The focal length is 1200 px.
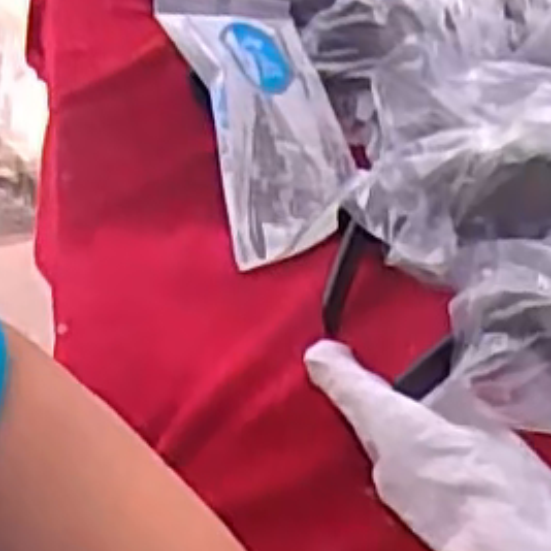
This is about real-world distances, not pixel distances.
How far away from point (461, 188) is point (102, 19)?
12.39 inches

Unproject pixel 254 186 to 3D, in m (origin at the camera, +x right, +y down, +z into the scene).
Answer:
(-0.010, -0.042, 0.581)

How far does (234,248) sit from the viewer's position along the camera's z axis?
0.56 m

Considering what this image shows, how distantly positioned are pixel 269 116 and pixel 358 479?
8.60 inches

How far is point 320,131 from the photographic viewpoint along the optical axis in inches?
24.41

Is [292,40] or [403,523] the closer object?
[403,523]

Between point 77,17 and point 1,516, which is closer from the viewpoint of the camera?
point 1,516

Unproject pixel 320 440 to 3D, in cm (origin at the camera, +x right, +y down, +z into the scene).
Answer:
(1.8, 6.5, 46.9)

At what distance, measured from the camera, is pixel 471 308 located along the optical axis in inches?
18.45

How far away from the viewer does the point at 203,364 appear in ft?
1.67

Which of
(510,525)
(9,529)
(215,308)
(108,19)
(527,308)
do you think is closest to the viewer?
(9,529)

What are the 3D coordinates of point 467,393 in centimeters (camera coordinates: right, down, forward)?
(7.5, 4.6, 46.1)

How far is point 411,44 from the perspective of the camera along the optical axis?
1.882ft

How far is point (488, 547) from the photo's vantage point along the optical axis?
15.76 inches

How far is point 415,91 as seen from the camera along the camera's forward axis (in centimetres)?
57.5

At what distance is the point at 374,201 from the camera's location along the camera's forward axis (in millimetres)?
537

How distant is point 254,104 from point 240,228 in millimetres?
73

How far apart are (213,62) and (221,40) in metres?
0.02

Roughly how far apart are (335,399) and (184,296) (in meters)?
0.11

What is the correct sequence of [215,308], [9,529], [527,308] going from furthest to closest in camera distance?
[215,308]
[527,308]
[9,529]

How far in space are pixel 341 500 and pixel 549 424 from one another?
0.08 m

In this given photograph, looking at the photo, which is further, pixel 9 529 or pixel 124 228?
pixel 124 228

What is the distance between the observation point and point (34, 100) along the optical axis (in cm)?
174.9
